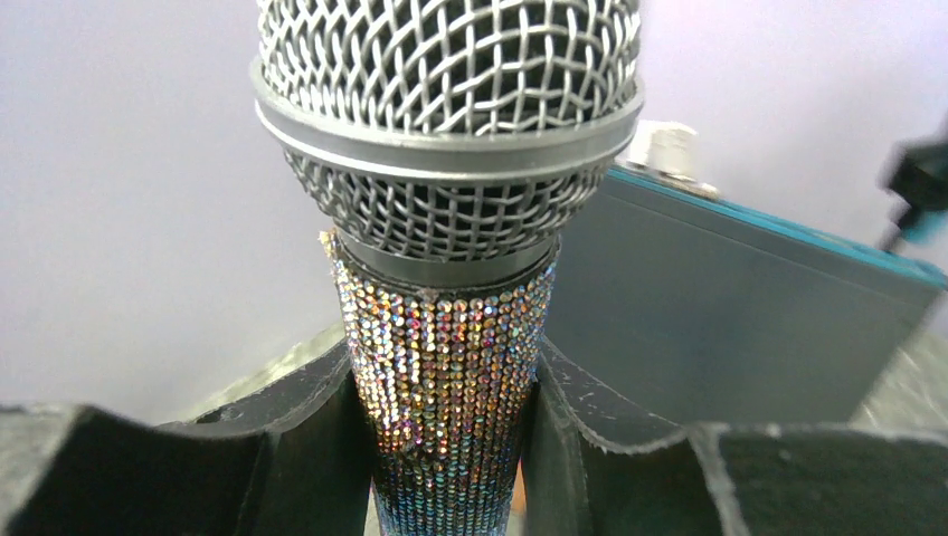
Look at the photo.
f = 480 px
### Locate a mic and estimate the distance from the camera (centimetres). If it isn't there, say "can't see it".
(x=448, y=112), 5.6 centimeters

